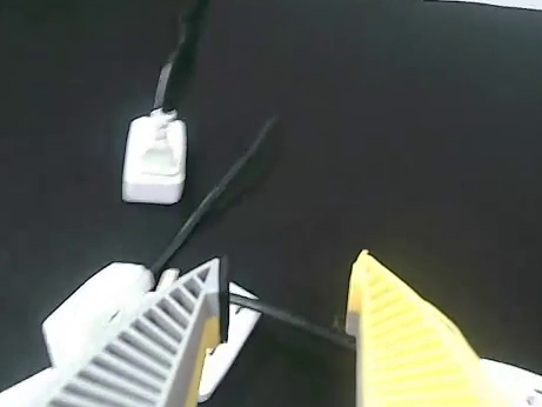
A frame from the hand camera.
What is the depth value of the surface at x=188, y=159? 0.32 meters
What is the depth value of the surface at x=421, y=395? 0.09 meters
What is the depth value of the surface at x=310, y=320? 0.27 meters
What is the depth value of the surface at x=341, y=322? 0.28 meters
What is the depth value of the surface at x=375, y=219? 0.32 meters
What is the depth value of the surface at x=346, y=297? 0.29 meters
